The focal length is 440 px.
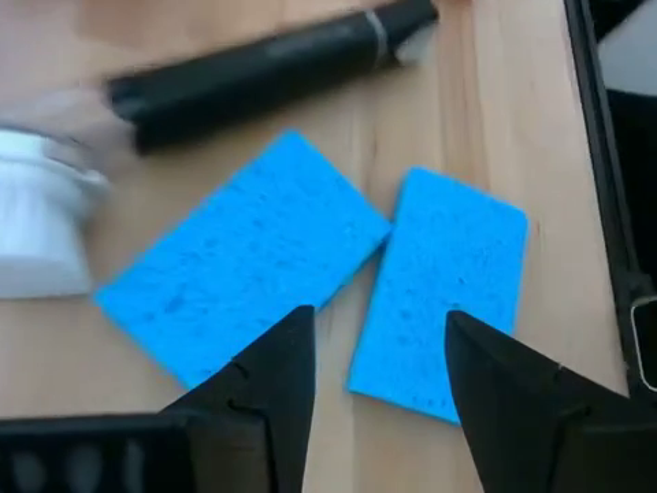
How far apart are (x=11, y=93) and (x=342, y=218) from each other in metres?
0.15

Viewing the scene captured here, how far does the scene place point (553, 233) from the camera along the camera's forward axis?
0.754ft

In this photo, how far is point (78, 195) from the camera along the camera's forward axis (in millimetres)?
154

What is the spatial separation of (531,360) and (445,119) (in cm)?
18.4

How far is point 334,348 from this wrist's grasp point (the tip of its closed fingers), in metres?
0.08

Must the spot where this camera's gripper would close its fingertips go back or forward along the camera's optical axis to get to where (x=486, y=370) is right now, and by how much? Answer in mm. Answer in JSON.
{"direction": "back", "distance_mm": 28}

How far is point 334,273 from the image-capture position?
180 mm

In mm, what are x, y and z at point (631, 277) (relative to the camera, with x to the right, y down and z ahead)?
(165, 17, 232)

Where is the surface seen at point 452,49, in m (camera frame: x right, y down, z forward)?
(0.071, -0.113, 0.252)

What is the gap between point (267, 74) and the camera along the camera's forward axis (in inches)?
7.41

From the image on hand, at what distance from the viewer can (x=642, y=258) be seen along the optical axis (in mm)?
240

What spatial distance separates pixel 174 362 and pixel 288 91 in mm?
121

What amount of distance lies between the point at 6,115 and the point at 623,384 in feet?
1.00

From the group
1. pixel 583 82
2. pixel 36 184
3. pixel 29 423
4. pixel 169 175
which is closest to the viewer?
pixel 29 423

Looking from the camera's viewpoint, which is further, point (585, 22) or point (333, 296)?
point (585, 22)

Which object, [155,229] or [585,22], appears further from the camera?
[585,22]

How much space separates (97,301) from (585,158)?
0.849ft

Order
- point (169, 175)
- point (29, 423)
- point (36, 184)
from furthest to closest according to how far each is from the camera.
point (169, 175) → point (36, 184) → point (29, 423)

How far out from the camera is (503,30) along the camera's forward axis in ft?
0.88

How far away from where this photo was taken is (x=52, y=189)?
0.15 metres

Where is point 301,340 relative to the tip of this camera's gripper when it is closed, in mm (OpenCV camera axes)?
(-20, -2, -22)

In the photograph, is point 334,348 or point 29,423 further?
point 334,348

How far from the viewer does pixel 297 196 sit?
18.7 cm

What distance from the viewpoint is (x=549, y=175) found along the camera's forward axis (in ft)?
0.79

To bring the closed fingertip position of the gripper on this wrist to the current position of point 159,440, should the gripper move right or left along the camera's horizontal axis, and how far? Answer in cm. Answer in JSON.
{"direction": "left", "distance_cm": 2.8}

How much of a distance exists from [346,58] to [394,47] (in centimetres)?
2.9

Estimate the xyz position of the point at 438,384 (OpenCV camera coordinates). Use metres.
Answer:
(0.044, 0.055, 0.175)
